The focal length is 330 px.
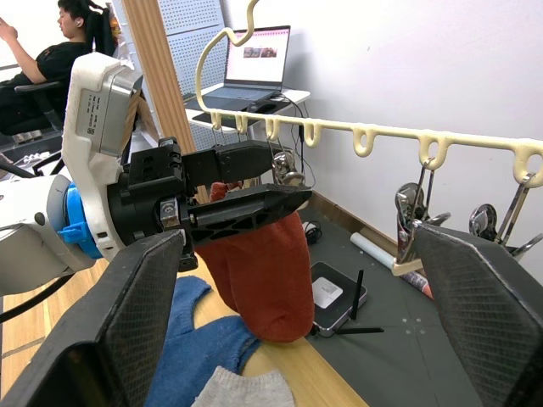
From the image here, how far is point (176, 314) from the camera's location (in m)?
0.41

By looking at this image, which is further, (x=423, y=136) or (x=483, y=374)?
(x=423, y=136)

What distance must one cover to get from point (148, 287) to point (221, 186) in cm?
15.7

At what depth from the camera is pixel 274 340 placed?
35.3cm

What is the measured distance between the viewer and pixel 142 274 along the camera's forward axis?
0.07 m

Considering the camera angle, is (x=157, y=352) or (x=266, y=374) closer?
(x=157, y=352)

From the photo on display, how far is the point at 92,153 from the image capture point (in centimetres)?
16.2

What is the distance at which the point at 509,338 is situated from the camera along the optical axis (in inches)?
2.48

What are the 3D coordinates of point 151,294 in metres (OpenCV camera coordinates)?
(-0.028, 0.021, 0.077)

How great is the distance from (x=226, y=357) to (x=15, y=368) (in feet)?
0.81

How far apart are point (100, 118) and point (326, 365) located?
0.31 metres

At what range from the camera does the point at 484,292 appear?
7.1 cm

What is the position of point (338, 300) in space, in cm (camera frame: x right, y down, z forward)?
(21.2, 32.2, 108.6)

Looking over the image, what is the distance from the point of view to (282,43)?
123.7 cm

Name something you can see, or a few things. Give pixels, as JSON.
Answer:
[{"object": "rust red knit sock", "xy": [264, 270]}]

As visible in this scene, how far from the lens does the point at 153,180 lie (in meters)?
0.18

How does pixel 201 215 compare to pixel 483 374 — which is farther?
pixel 201 215

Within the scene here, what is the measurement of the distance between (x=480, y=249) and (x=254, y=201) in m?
0.12
